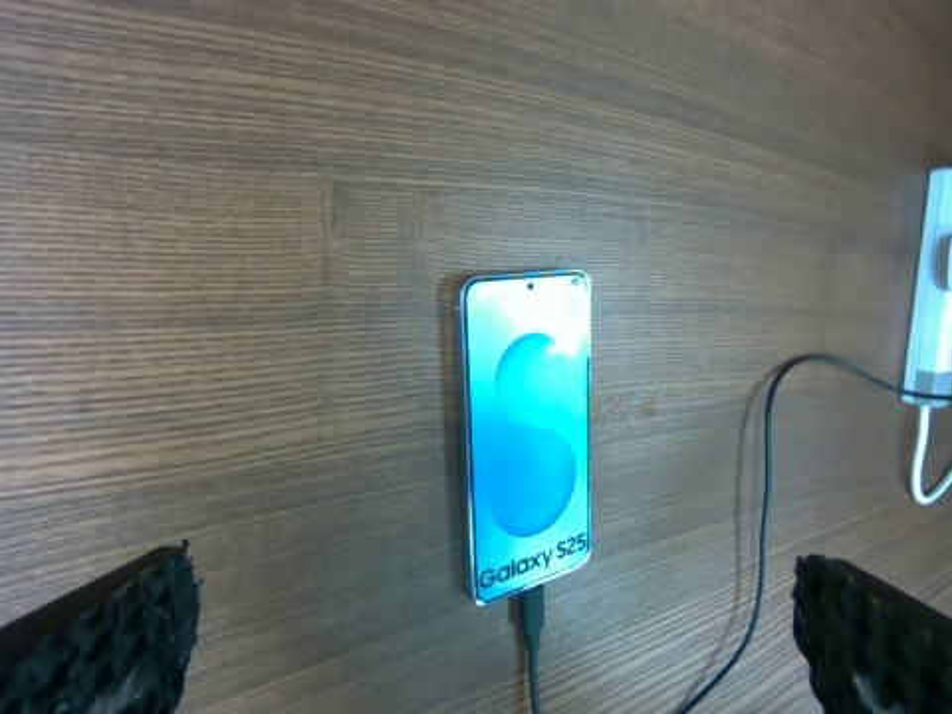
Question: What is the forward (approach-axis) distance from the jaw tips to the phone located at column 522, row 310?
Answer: That'd be 18.6 cm.

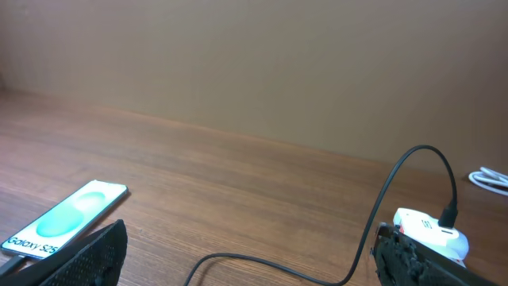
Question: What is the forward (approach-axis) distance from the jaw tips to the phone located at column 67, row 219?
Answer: That'd be 18.5 cm.

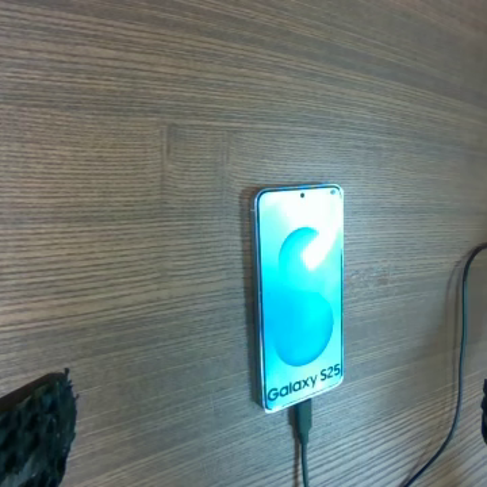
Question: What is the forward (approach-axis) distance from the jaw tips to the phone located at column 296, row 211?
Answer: That'd be 18.6 cm.

